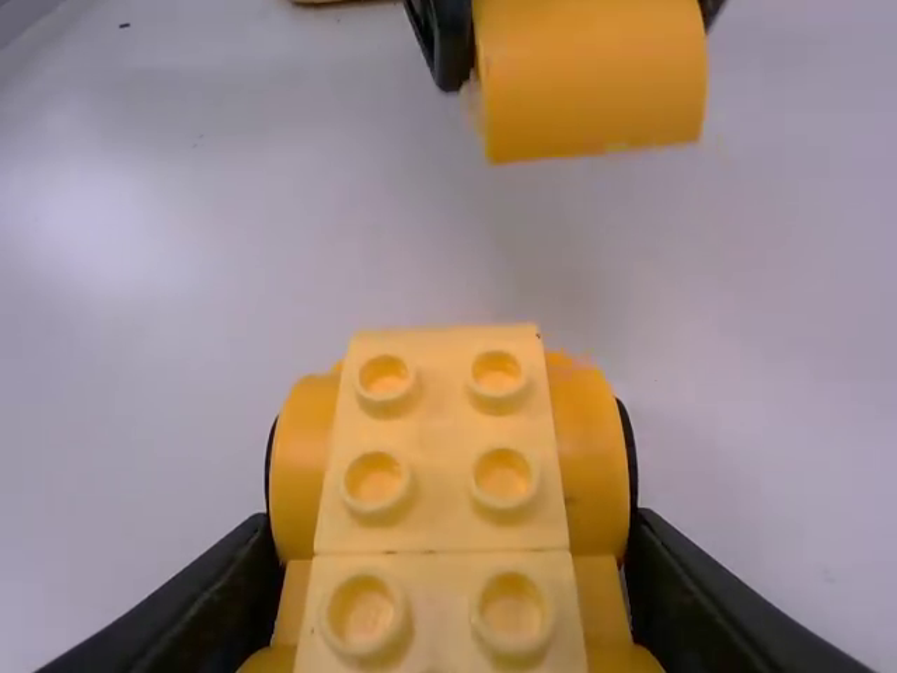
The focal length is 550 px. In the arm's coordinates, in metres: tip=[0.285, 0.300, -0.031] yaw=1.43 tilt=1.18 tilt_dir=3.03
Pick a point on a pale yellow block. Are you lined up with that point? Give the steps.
Pale yellow block: pixel (443, 463)
Going straight down, the gripper lands at: (454, 544)
Gap right in the image ≈ 0.001 m
Gap up in the image ≈ -0.001 m
Image right, in the arm's axes = (cos(yaw), sin(yaw)) = (cos(1.43), sin(1.43)) = (0.140, 0.990)
Image up, in the arm's axes = (-sin(yaw), cos(yaw)) = (-0.990, 0.140)
Move = gap right × image right + gap up × image up = 0.001 × (0.140, 0.990) + (-0.001) × (-0.990, 0.140) = (0.001, 0.001) m
New position = tip + move = (0.285, 0.300) + (0.001, 0.001) = (0.286, 0.301) m
Length of the move = √(0.001² + 0.001²) = 0.001 m
Lined up (within 0.02 m)? 0.001 < 0.02, so yes
